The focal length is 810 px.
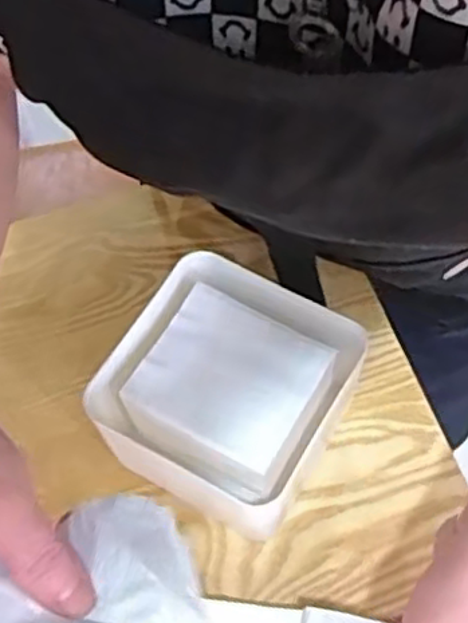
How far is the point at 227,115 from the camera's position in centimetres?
27.4

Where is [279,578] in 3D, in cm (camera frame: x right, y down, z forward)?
(2.8, 16.2, 48.7)

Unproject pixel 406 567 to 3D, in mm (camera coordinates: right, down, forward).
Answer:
(105, 156, 485)

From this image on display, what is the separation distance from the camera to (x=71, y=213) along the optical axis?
0.627 meters

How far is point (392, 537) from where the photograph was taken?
0.495 m

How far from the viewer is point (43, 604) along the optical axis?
29.0cm

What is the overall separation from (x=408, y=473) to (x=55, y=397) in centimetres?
23.9

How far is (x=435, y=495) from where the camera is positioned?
50.7 cm

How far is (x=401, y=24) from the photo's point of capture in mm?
231

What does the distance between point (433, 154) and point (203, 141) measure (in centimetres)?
8.3

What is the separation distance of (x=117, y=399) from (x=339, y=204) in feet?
0.715

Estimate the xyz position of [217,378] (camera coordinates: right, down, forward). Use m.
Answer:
(-0.009, 0.040, 0.479)

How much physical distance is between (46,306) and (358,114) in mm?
382

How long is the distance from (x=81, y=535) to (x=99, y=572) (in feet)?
0.062

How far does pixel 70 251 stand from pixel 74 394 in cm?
11.8

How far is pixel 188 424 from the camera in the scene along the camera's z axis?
0.464 meters

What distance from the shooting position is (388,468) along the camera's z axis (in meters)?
0.521

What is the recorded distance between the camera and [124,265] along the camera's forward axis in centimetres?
60.6
